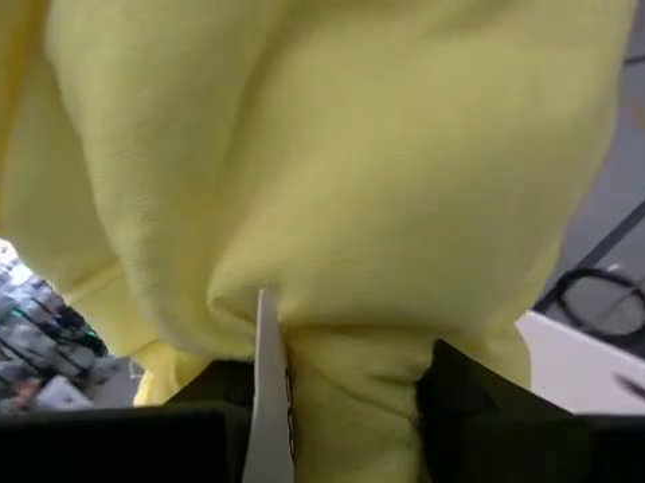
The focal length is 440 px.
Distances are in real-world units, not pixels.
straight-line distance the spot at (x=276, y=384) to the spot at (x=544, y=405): 39 mm.
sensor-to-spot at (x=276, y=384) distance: 68 mm.
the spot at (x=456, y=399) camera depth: 64 mm.
